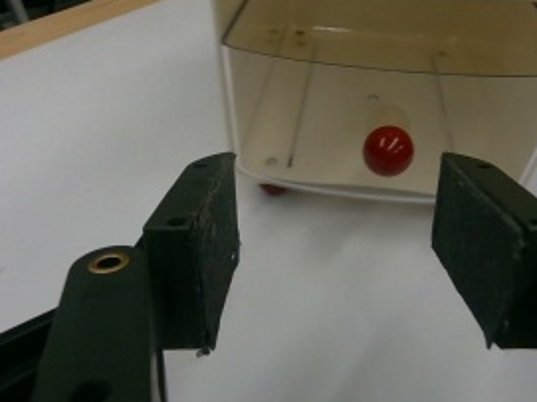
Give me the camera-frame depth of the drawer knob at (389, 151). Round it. ~15 centimeters
